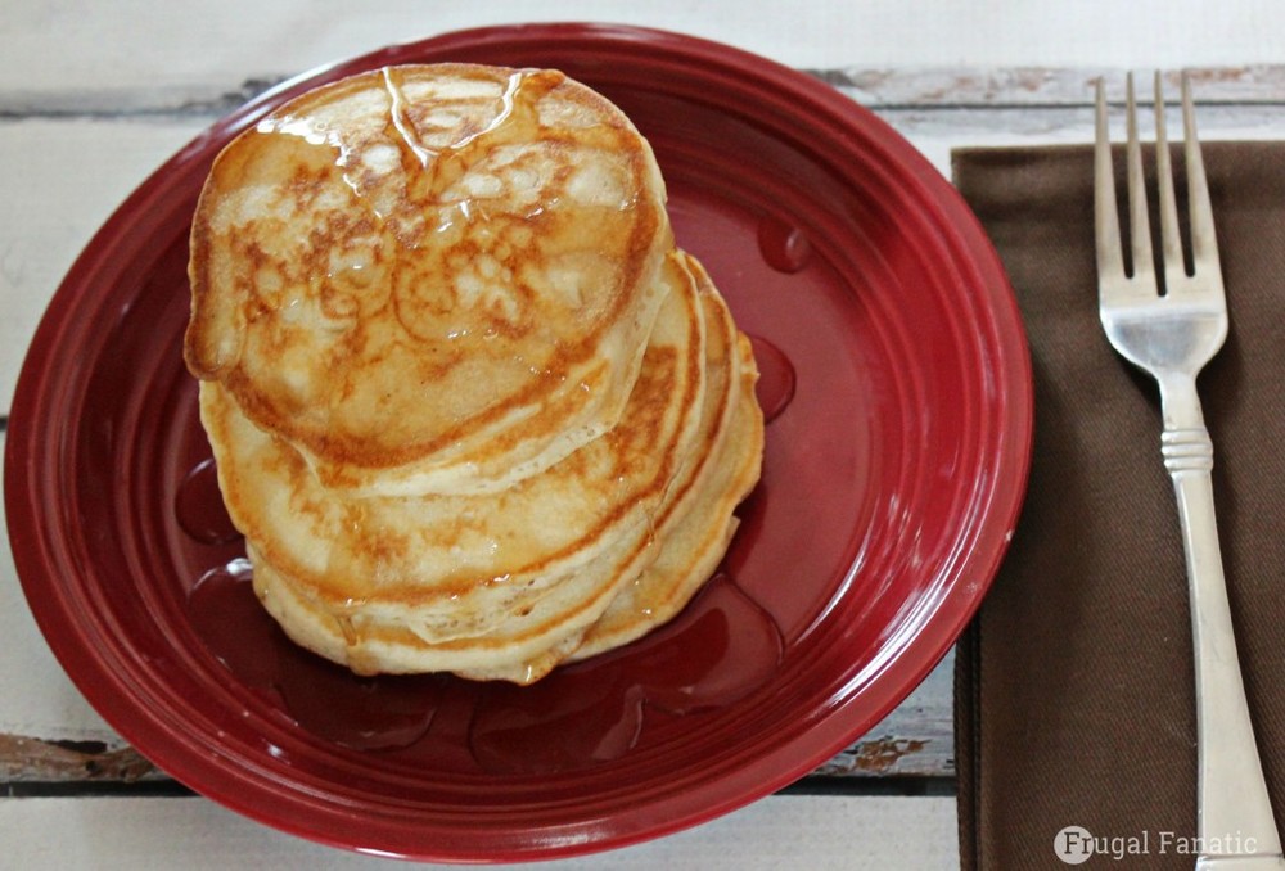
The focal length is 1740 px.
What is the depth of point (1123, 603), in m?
0.377
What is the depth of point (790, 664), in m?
0.378
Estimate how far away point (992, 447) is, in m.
0.379
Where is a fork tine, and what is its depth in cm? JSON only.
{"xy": [1166, 195], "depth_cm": 41.4}
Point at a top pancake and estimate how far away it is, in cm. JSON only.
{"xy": [432, 272], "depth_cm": 36.1}
